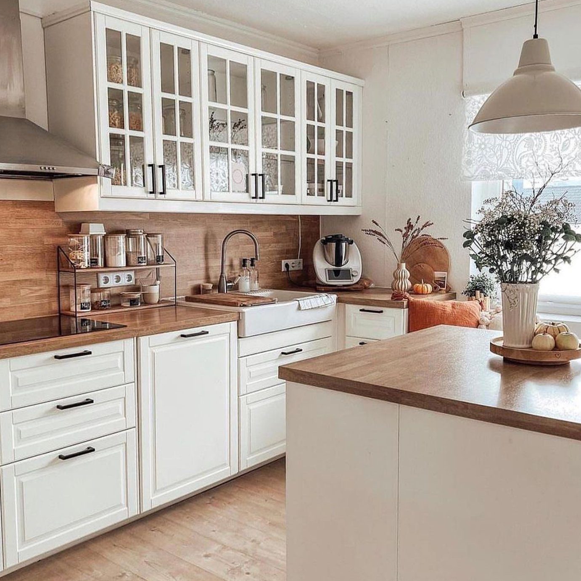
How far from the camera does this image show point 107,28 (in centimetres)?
287

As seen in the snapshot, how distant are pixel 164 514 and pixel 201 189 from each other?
160cm

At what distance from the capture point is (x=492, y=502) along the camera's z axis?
1.56 m

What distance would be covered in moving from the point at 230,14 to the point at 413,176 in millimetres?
1514

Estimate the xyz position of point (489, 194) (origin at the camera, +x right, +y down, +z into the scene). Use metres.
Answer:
(1.23, -0.60, 3.99)

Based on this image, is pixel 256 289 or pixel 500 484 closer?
pixel 500 484

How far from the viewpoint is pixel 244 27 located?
397 cm

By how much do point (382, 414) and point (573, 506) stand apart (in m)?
0.51

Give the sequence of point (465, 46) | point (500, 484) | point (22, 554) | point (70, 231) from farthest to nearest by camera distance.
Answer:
point (465, 46) → point (70, 231) → point (22, 554) → point (500, 484)

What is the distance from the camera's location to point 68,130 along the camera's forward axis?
118 inches

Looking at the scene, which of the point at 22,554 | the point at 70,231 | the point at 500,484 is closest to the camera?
the point at 500,484

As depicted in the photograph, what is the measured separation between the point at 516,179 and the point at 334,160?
1151mm

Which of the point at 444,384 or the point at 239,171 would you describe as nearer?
the point at 444,384

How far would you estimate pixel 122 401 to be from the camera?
2771 mm

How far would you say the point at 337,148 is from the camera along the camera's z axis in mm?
4260

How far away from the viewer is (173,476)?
118 inches

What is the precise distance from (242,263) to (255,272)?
111mm

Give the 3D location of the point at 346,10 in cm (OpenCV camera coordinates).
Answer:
(32, -161, 370)

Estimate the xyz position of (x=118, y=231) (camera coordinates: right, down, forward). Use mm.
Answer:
(-894, -308, 3374)

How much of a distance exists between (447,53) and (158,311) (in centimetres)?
240

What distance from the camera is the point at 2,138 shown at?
2.61 metres

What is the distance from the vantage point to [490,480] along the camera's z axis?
61.4 inches
